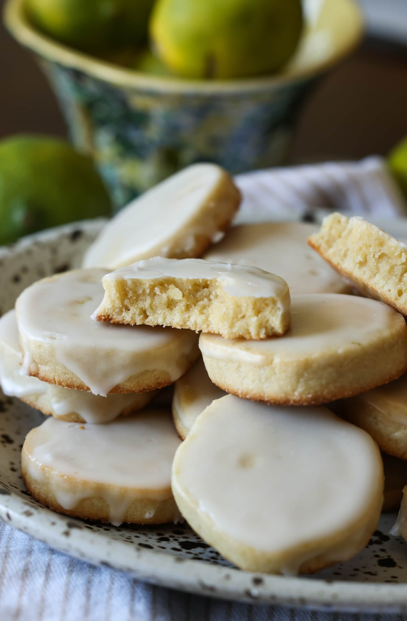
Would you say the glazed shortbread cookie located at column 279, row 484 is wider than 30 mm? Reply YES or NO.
YES
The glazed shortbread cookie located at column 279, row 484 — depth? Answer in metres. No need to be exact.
It's 0.24 m away.
